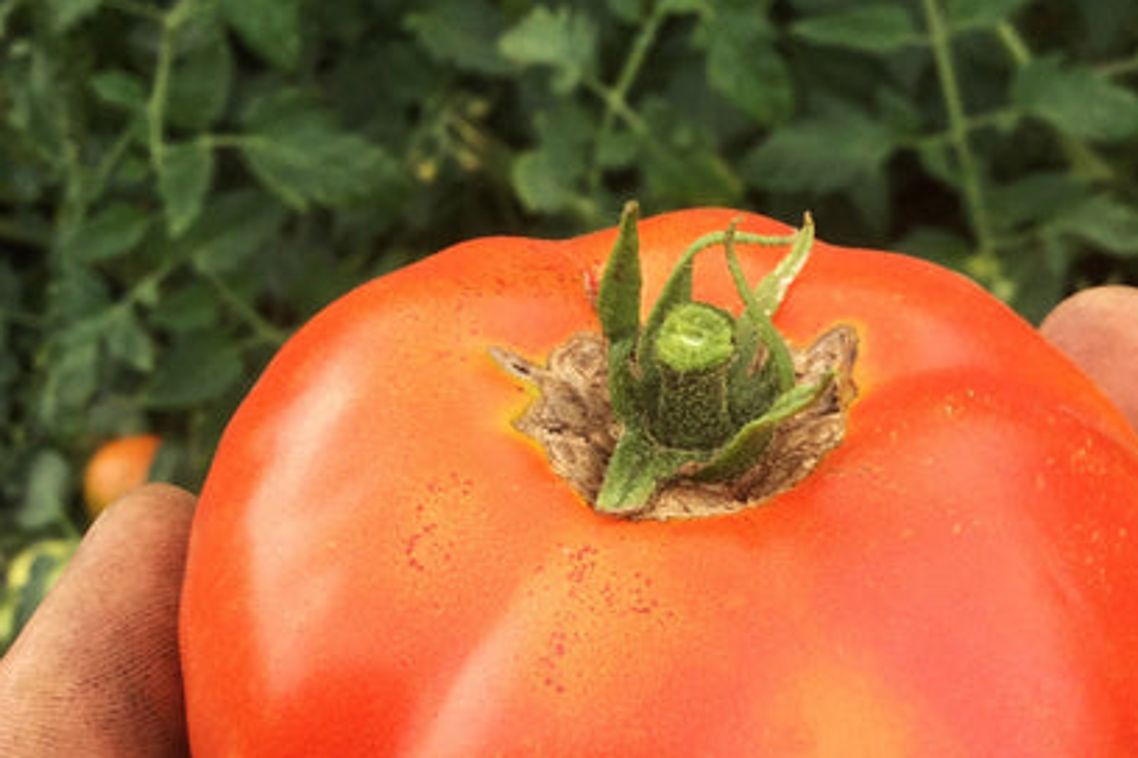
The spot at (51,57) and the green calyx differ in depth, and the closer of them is the green calyx.
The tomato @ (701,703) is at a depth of 9.7 inches.
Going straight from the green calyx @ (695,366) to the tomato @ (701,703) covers 1.2 inches.
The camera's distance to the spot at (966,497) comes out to 10.1 inches.
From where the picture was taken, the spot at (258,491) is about 10.5 inches away.
